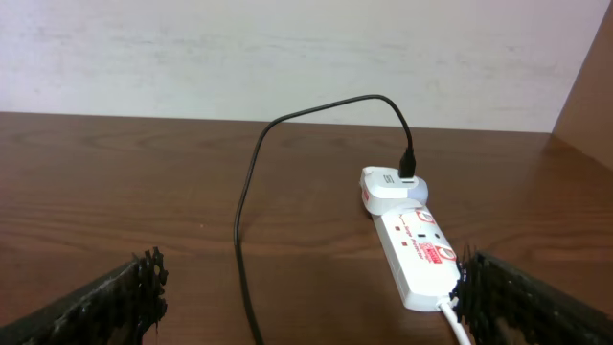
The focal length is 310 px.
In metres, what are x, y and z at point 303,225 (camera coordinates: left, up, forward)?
(0.001, -0.062, 0.356)

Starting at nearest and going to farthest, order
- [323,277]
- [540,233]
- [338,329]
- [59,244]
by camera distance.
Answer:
[338,329], [323,277], [59,244], [540,233]

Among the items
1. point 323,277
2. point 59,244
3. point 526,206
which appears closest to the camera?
point 323,277

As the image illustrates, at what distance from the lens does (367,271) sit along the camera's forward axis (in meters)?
0.301

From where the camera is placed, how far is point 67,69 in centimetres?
55.2

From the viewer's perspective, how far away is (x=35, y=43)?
1.738 ft

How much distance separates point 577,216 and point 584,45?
366mm

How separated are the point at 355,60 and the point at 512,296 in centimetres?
54.1

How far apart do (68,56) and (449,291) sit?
0.677 m

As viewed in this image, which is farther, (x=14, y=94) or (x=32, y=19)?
(x=14, y=94)

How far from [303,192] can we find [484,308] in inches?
13.11

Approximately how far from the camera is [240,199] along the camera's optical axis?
14.21 inches

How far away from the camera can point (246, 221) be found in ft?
1.172

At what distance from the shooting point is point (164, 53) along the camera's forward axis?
543 mm

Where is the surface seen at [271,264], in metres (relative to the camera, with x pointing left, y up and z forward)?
(0.031, -0.092, 0.304)

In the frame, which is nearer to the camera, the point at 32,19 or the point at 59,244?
the point at 59,244

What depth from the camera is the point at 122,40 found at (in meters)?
0.531

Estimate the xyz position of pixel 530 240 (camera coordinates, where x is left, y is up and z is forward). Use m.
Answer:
(-0.257, -0.078, 0.349)

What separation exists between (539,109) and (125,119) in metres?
0.814

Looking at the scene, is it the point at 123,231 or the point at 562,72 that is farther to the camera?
the point at 562,72

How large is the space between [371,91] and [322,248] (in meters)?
0.367

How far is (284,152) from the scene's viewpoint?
503mm

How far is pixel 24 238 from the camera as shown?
0.321 m
